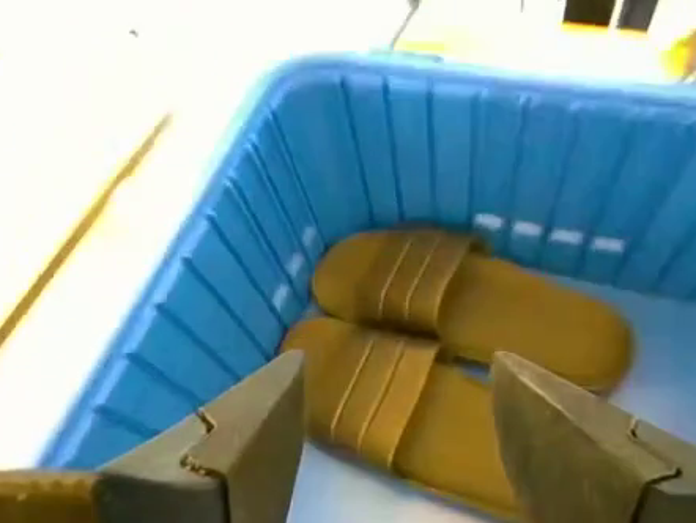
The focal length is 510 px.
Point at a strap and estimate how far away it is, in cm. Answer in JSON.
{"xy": [403, 284], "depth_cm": 39.1}
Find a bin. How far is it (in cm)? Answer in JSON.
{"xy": [655, 191], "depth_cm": 31.7}
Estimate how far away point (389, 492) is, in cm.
38.9
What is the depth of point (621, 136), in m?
0.294
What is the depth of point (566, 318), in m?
0.383
